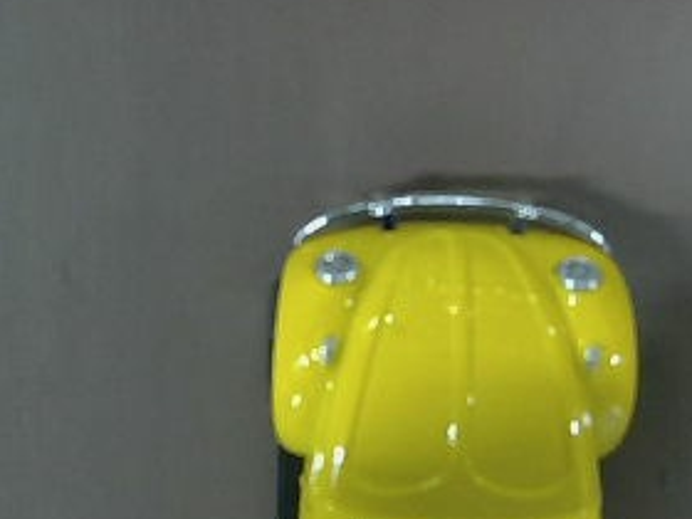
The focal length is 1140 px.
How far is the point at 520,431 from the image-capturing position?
5.37 inches

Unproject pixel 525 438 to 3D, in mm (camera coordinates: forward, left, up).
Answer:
(136, -21, -21)

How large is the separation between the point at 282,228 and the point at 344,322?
2.7 cm

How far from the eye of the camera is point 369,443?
136 mm

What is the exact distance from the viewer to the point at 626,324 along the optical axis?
0.14 m

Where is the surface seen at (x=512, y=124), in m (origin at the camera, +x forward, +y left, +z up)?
(0.162, -0.024, 0.019)

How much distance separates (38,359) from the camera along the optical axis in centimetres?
16.8

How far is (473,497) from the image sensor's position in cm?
13.5

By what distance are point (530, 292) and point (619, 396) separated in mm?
17

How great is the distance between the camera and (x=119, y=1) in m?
0.16

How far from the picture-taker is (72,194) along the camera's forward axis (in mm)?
163

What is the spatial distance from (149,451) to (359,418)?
0.155 feet

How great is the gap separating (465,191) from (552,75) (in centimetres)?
2.1

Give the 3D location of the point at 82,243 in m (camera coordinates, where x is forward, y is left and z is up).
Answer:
(0.165, 0.038, 0.002)

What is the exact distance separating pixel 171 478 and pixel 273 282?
3.3 cm

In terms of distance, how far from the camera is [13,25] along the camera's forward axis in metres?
0.16

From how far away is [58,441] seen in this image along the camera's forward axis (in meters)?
0.17

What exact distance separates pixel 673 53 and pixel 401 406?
0.07 meters
